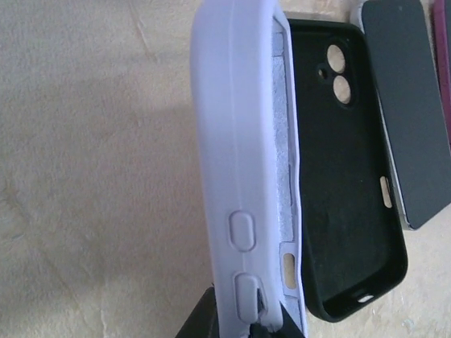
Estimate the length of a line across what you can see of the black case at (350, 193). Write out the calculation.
Physical size ≈ 15.5 cm
Opposite edges: (343, 23), (356, 309)
Apparent size = √((356 - 343)² + (309 - 23)²) = 286 px
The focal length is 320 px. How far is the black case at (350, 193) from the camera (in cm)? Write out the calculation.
Distance = focal length × physical size / apparent size = 320 × 15.5 / 286 = 17.3 cm
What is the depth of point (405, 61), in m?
0.20
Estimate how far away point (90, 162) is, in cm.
11.2
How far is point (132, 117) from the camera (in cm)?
12.0
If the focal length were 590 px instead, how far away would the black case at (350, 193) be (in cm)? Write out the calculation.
Distance = focal length × physical size / apparent size = 590 × 15.5 / 286 = 32.0 cm
